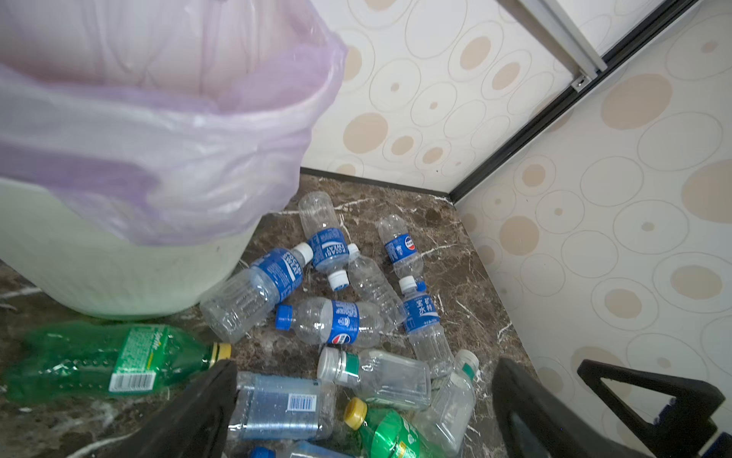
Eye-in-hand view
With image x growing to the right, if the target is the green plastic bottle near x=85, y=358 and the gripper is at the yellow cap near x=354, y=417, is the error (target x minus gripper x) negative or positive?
negative
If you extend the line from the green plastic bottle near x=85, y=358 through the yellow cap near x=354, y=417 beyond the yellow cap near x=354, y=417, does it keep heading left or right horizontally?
right
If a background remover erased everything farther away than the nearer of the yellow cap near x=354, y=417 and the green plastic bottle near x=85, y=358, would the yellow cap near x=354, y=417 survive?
no
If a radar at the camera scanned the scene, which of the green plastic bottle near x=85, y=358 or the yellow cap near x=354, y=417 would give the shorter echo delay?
the green plastic bottle
